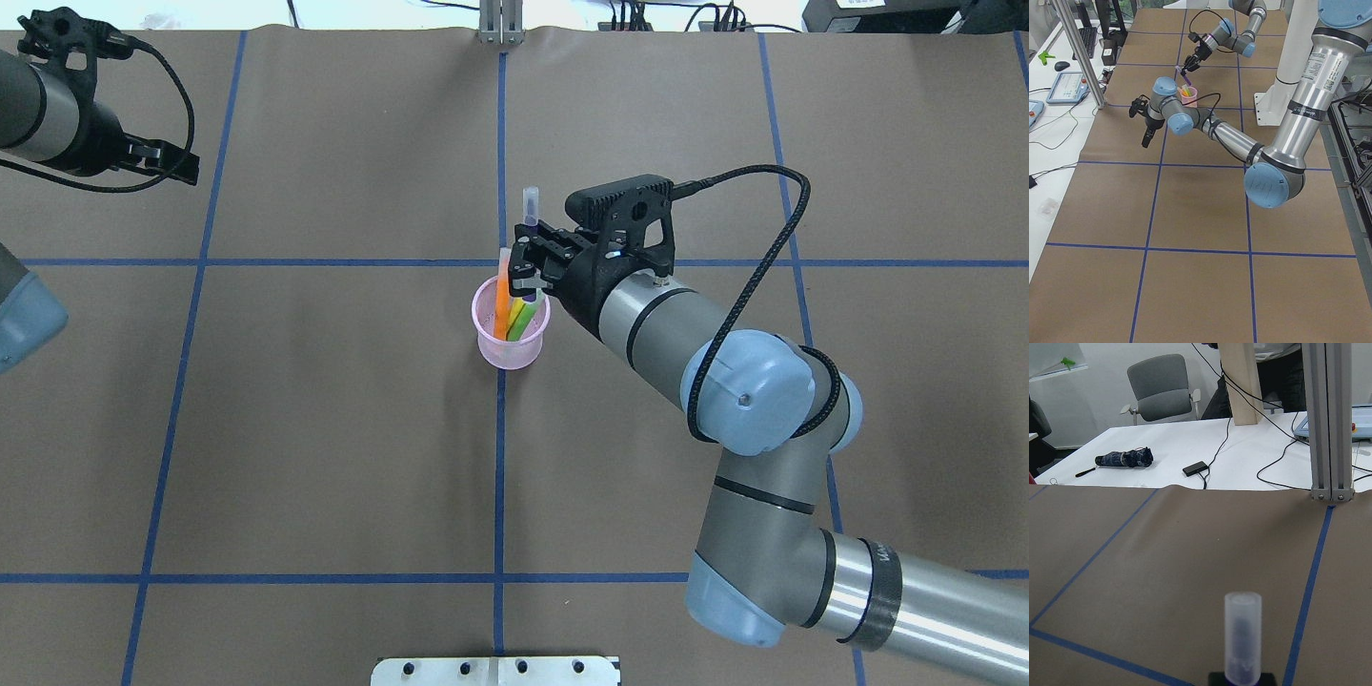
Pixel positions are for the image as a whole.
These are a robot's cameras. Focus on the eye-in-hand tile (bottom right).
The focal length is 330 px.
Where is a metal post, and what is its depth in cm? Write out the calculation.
Position in the image: (1330, 422)
Opposite edges: (1308, 422), (1351, 422)
Span in the image = 1351 - 1308 = 43 px
Actual span ≈ 6.3 cm
Distance from the camera = focal length × actual span / span in the image = 330 × 6.3 / 43 = 48.3 cm
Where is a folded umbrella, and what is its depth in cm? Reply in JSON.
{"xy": [1124, 457], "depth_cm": 118.8}
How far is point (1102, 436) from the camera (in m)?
1.60
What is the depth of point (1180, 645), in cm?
42.3
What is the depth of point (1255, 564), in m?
0.51
